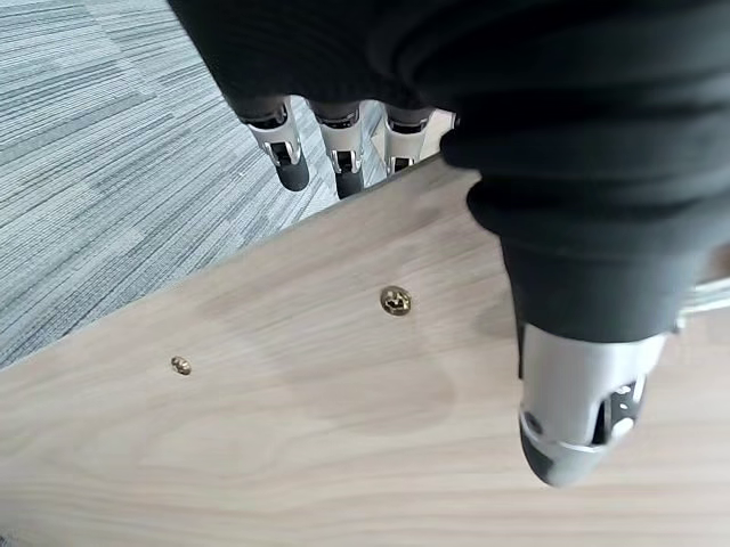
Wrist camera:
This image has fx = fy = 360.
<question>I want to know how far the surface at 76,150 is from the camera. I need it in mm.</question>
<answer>711 millimetres</answer>
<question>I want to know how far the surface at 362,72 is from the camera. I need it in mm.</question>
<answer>67 millimetres</answer>
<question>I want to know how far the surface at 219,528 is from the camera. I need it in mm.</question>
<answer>234 millimetres</answer>
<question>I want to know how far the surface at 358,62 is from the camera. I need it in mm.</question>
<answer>65 millimetres</answer>
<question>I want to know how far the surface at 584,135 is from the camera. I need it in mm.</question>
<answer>45 millimetres</answer>
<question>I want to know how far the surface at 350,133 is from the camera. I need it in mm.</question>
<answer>131 millimetres</answer>
